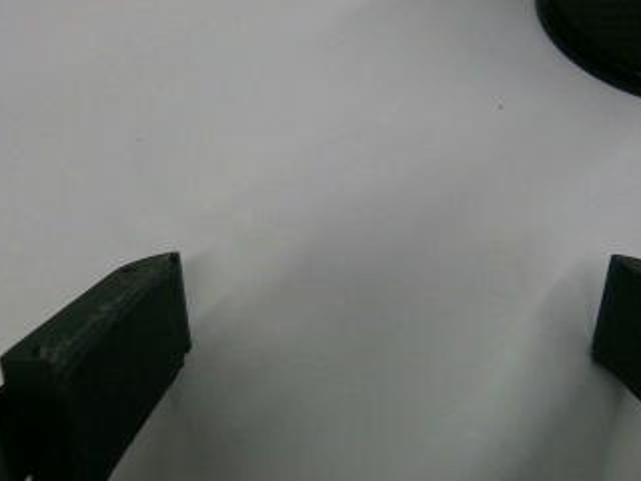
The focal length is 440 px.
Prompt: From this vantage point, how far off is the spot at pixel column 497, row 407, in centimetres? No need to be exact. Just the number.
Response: 9

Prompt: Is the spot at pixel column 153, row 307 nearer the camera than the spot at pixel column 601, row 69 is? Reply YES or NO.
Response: YES

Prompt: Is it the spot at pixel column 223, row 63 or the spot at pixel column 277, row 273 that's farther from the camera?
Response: spot at pixel column 223, row 63

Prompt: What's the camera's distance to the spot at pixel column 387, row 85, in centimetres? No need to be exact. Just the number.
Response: 13

